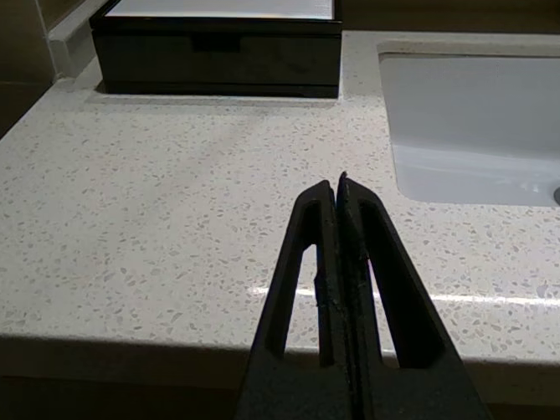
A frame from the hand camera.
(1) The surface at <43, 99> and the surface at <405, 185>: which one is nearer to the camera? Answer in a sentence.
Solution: The surface at <43, 99> sits closer.
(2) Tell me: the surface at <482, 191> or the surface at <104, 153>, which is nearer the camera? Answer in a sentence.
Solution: That would be the surface at <104, 153>.
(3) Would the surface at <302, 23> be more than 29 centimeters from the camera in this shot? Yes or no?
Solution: Yes.
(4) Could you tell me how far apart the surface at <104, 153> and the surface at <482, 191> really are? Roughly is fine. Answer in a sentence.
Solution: It comes to 41 centimeters.
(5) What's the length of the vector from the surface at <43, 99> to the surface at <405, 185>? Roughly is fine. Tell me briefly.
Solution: 38 centimeters
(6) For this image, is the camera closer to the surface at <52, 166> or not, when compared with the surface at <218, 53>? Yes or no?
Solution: Yes.
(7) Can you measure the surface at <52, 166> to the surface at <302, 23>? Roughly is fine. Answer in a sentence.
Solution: My estimate is 23 centimeters.
